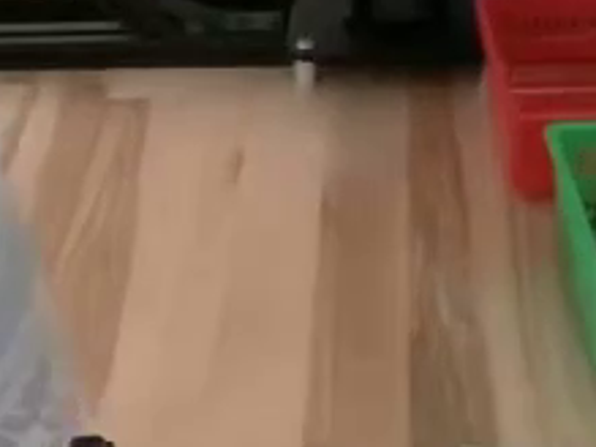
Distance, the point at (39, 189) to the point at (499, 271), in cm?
24.7 centimetres
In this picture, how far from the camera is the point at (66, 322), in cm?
41.2 centimetres
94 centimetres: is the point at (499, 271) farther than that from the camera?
no
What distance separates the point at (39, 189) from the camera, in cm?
48.3 centimetres
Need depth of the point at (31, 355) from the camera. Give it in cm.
17.7 centimetres
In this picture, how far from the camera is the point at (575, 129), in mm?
412 millimetres
